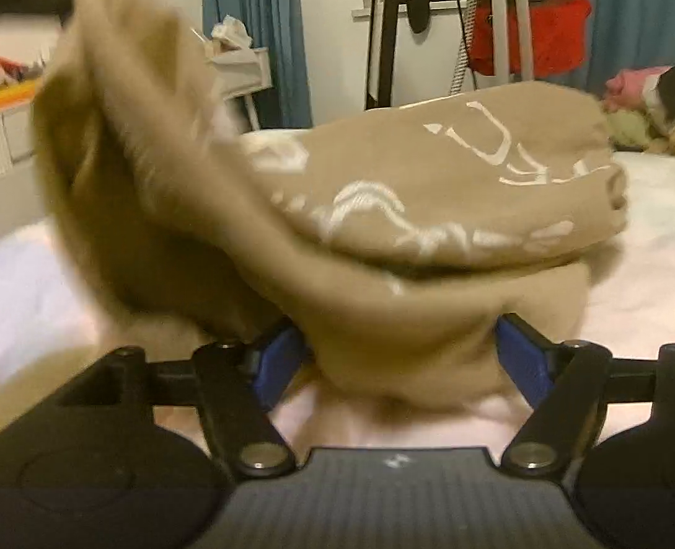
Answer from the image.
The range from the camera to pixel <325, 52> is 168.0 cm.
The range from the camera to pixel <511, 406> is 16.1 cm.
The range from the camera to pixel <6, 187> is 88.8 cm.
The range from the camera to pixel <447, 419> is 16.7 cm.
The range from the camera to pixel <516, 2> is 90.6 cm.
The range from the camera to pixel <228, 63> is 145.9 cm.
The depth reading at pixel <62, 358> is 23.4 cm.
